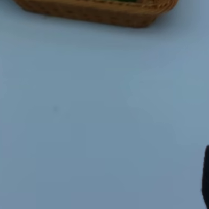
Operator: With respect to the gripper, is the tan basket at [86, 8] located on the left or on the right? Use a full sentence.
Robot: Compared with the jaws, the tan basket at [86, 8] is off to the right.
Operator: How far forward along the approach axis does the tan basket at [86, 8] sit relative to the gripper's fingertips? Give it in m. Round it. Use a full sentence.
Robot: In the pointing direction, the distance still to close between the jaws and the tan basket at [86, 8] is 0.42 m.
